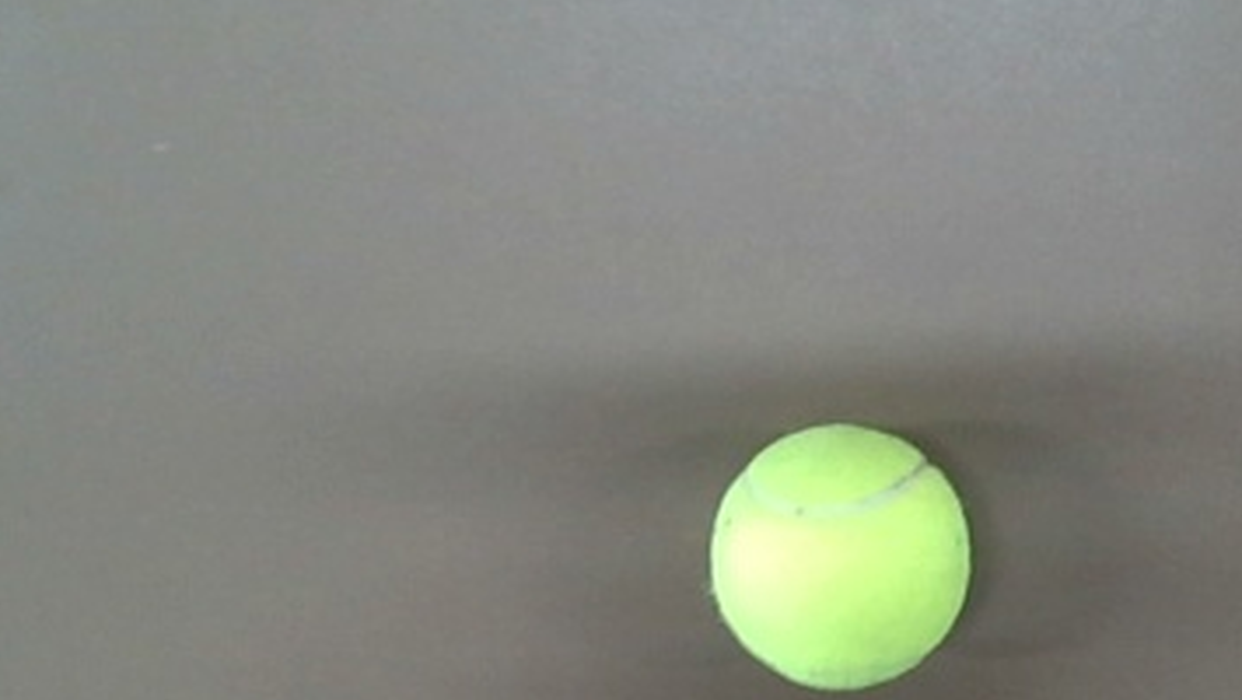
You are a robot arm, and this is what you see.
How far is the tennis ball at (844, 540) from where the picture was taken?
33cm.

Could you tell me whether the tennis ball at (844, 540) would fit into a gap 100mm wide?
Yes.

